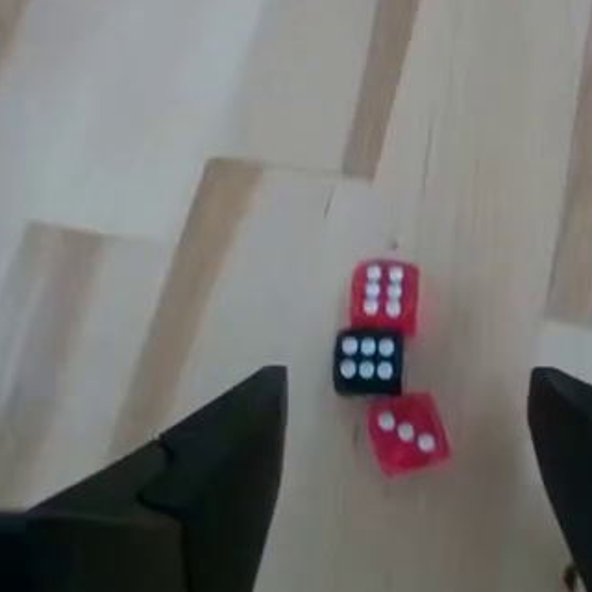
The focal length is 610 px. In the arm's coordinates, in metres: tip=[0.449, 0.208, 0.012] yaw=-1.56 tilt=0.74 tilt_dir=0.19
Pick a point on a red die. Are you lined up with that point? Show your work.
Red die: pixel (411, 444)
Going straight down, the gripper lands at: (419, 401)
Error right in the picture ≈ -0.001 m
Error up in the picture ≈ -0.008 m
Picture right, in the arm's axes = (cos(yaw), sin(yaw)) = (cos(-1.56), sin(-1.56)) = (0.011, -1.000)
Picture up, in the arm's axes = (-sin(yaw), cos(yaw)) = (1.000, 0.011)
Move = error right × picture right + error up × picture up = -0.001 × (0.011, -1.000) + (-0.008) × (1.000, 0.011) = (-0.008, 0.001) m
New position = tip + move = (0.449, 0.208) + (-0.008, 0.001) = (0.441, 0.209) m
Distance to move = √((-0.008)² + 0.001²) = 0.008 m
Lined up (within 0.02 m)? 0.008 < 0.02, so yes
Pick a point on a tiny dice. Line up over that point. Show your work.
Tiny dice: pixel (370, 348)
Going straight down, the gripper lands at: (419, 401)
Error right in the picture ≈ -0.009 m
Error up in the picture ≈ 0.010 m
Picture right, in the arm's axes = (cos(yaw), sin(yaw)) = (cos(-1.56), sin(-1.56)) = (0.011, -1.000)
Picture up, in the arm's axes = (-sin(yaw), cos(yaw)) = (1.000, 0.011)
Move = error right × picture right + error up × picture up = -0.009 × (0.011, -1.000) + 0.010 × (1.000, 0.011) = (0.010, 0.009) m
New position = tip + move = (0.449, 0.208) + (0.010, 0.009) = (0.459, 0.217) m
Distance to move = √(0.010² + 0.009²) = 0.013 m
Lined up already (within 0.02 m)? 0.013 < 0.02, so yes
